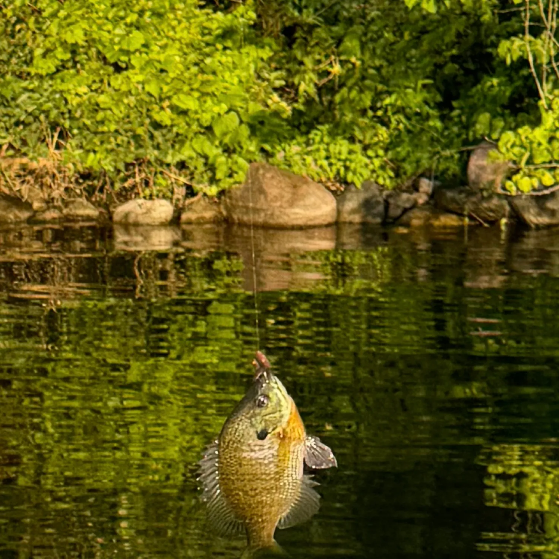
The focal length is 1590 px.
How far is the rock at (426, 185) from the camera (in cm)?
2139.1
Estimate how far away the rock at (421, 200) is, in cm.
2121.9
